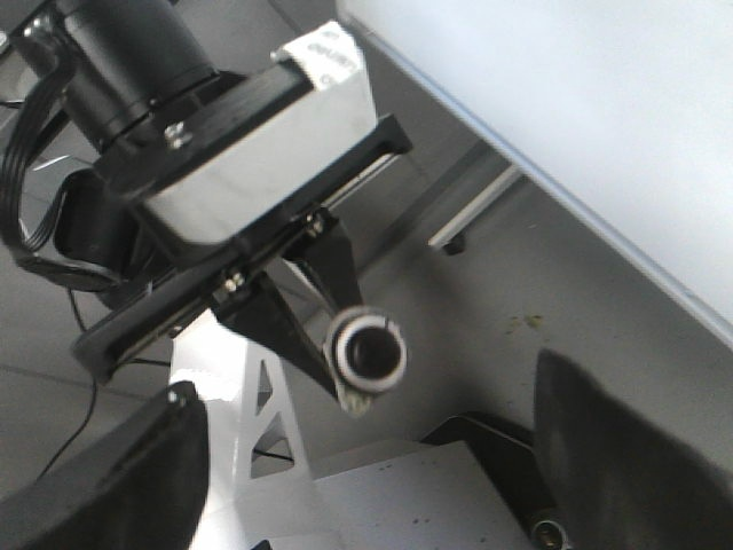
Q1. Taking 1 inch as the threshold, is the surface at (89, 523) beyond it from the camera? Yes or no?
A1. Yes.

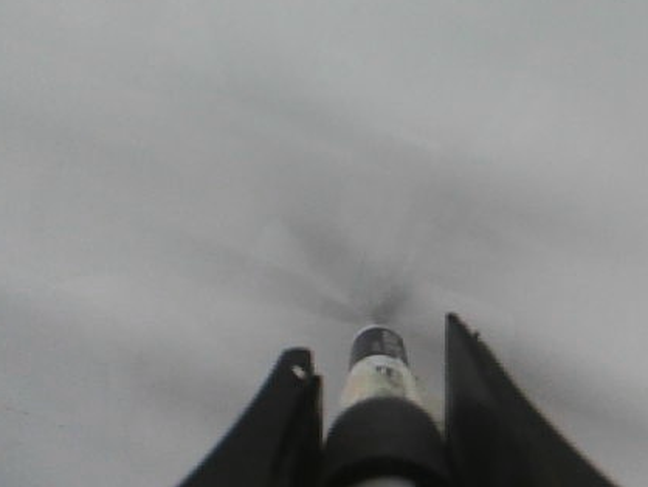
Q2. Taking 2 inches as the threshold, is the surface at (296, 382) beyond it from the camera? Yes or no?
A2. Yes.

